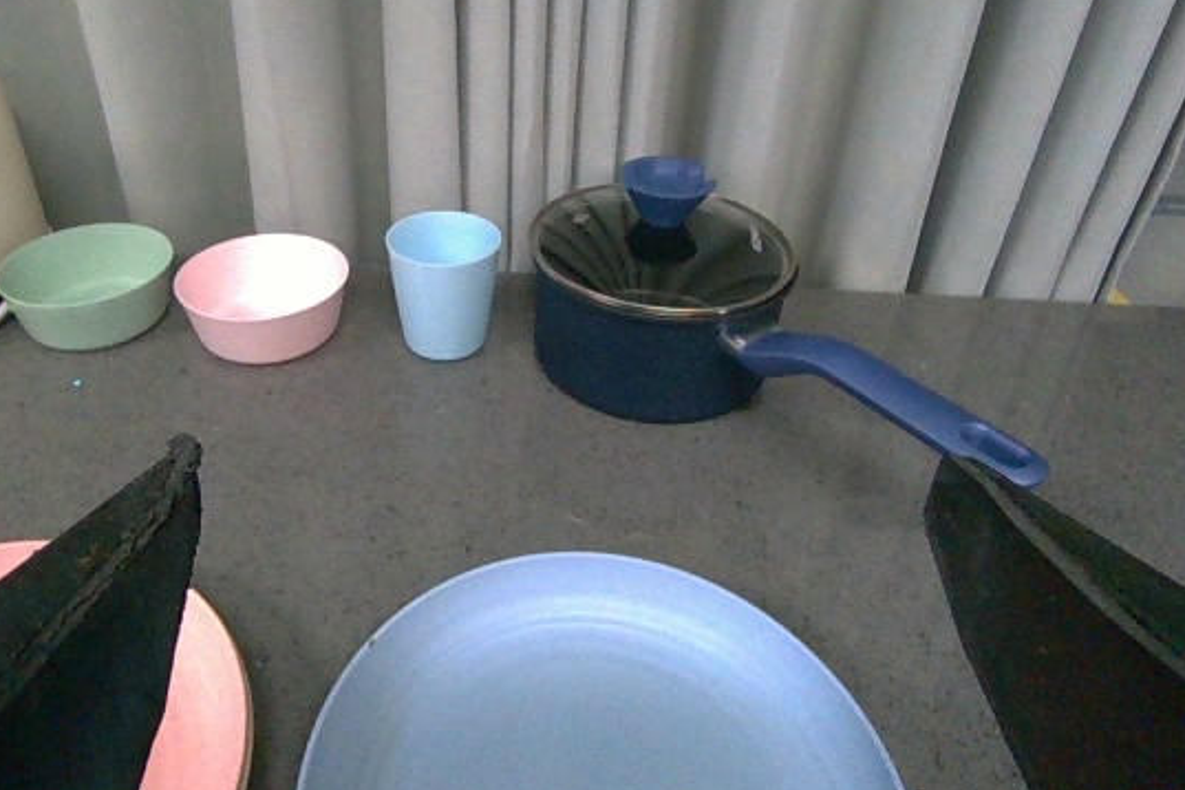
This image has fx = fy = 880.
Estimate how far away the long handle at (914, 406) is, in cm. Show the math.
Real size ≈ 15.9 cm
Endpoints: (750, 336), (1046, 462)
Size in pixels = √((1046 - 750)² + (462 - 336)²) = 322 px
Distance from the camera = focal length × real size / size in pixels = 880 × 15.9 / 322 = 43.5 cm
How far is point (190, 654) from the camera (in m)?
0.37
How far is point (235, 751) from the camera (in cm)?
33.0
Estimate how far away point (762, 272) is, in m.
0.54
